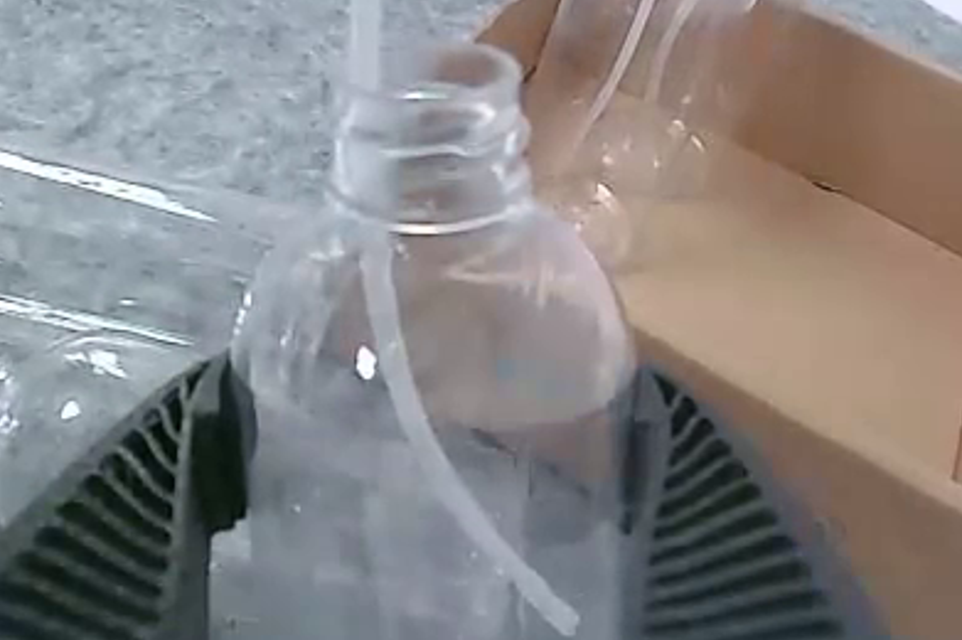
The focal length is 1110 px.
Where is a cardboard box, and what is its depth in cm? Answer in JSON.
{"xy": [869, 296], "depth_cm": 32.1}
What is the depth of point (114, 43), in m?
0.323
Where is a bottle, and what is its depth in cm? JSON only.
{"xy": [431, 348], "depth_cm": 11.3}
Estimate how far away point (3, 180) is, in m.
0.274
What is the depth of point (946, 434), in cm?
28.8
